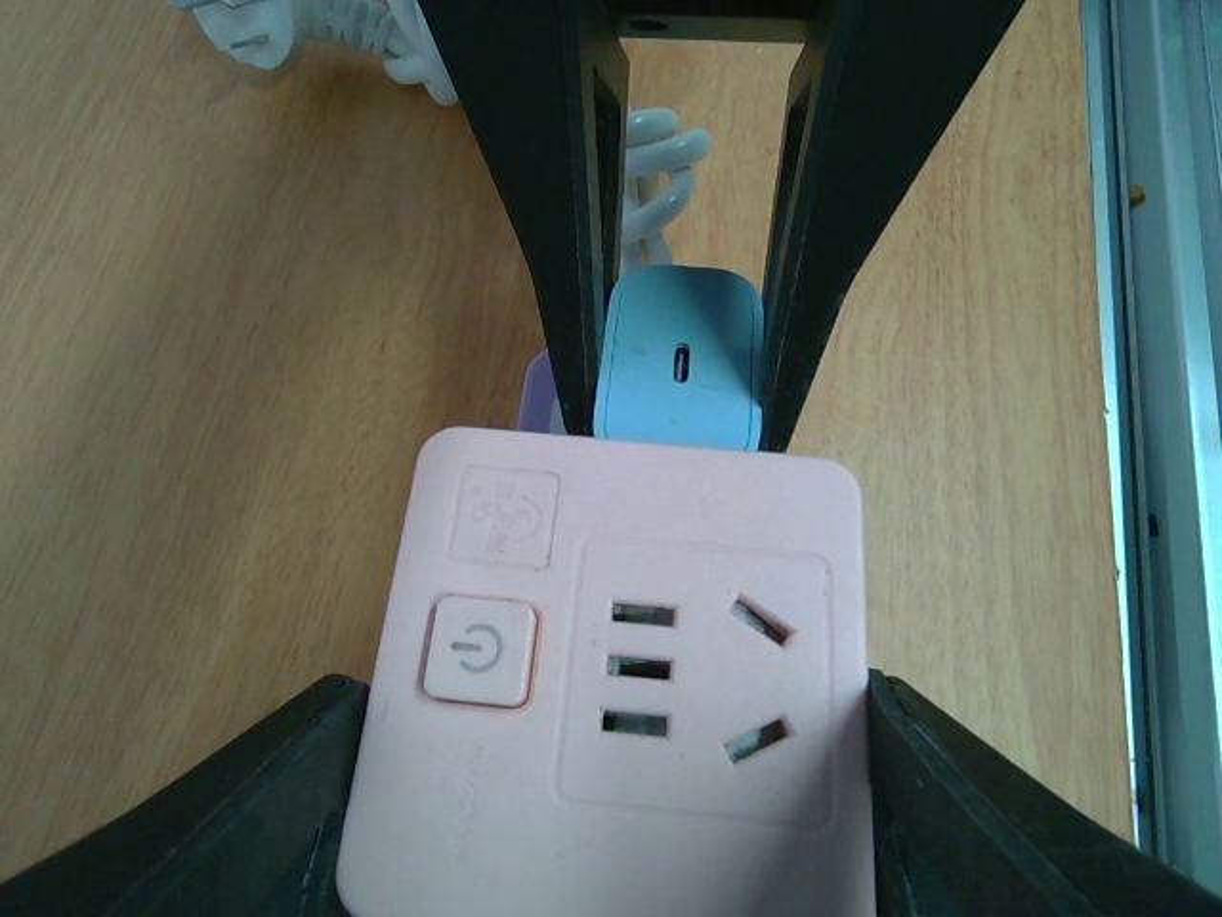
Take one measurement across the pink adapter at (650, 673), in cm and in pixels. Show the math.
Physical size ≈ 6.0 cm
Endpoints: (375, 673), (865, 673)
Apparent size = 865 - 375 = 490 px
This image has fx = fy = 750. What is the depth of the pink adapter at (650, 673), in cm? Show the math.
Distance = focal length · physical size / apparent size = 750 · 6.0 / 490 = 9.2 cm
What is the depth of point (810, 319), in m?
0.113
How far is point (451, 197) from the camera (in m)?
0.227
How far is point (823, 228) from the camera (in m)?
0.104
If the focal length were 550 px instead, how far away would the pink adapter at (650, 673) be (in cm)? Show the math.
Distance = focal length · physical size / apparent size = 550 · 6.0 / 490 = 6.7 cm
